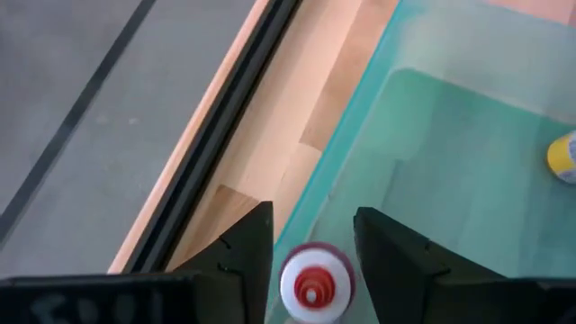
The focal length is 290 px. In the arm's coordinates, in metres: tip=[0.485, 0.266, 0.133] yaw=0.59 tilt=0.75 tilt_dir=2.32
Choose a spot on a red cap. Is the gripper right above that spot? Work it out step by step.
Red cap: at (314, 283)
Going straight down, the gripper lands at: (327, 247)
Error right in the picture ≈ -0.003 m
Error up in the picture ≈ -0.024 m
Picture right, in the arm's axes = (cos(yaw), sin(yaw)) = (cos(0.59), sin(0.59)) = (0.831, 0.556)
Picture up, in the arm's axes = (-sin(yaw), cos(yaw)) = (-0.556, 0.831)
Move = error right * picture right + error up * picture up = -0.003 * (0.831, 0.556) + (-0.024) * (-0.556, 0.831) = (0.011, -0.022) m
Target = tip + move = (0.485, 0.266) + (0.011, -0.022) = (0.496, 0.244) m
Distance to move = sqrt(0.011^2 + (-0.022)^2) = 0.025 m
Lined up (within 0.02 m)? 0.025 >= 0.02, so no
